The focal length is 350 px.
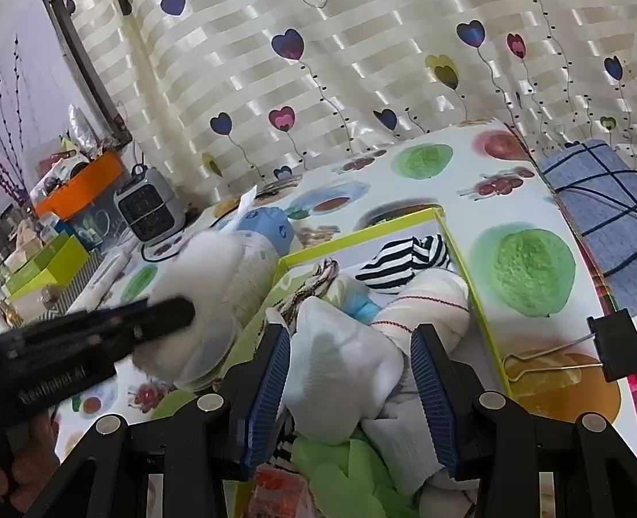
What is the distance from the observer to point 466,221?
30.9 cm

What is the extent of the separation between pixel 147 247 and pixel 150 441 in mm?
680

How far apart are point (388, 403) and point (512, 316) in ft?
0.39

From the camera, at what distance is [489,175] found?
34.2 centimetres

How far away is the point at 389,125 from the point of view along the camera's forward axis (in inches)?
24.41

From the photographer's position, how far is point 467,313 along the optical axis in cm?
19.5

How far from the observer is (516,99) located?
1.664ft

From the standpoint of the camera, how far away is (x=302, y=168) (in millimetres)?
683

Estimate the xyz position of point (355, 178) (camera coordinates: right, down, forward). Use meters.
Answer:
(0.051, -0.112, 0.483)

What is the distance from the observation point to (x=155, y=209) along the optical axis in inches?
23.97

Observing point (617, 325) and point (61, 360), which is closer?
point (61, 360)

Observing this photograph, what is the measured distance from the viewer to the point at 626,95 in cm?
42.9

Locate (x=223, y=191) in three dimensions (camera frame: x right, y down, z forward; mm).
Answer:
(-215, -148, 764)

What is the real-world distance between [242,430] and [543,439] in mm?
70

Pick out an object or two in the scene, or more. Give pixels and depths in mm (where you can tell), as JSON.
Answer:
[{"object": "green cloth", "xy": [367, 485], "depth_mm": 127}, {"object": "striped sock", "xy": [407, 259], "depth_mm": 263}, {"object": "binder clip", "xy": [613, 338], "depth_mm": 159}, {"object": "yellow-rimmed box", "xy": [455, 262]}]

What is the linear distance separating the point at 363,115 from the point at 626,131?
0.56 m

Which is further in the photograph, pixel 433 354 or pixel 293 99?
pixel 293 99

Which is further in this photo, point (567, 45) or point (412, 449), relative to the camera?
point (567, 45)
